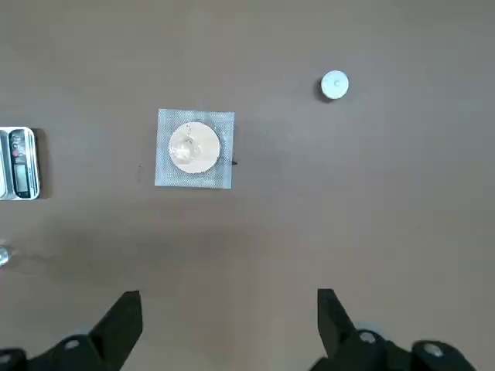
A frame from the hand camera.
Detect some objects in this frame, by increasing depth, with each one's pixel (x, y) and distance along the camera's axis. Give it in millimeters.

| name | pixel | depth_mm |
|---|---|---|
| clear glass object | [185, 150] | 484 |
| white round disc | [194, 148] | 486 |
| blue mesh square | [220, 176] | 498 |
| white round disc | [335, 83] | 567 |
| silver metal tin | [19, 176] | 606 |
| clear glass object | [5, 256] | 637 |

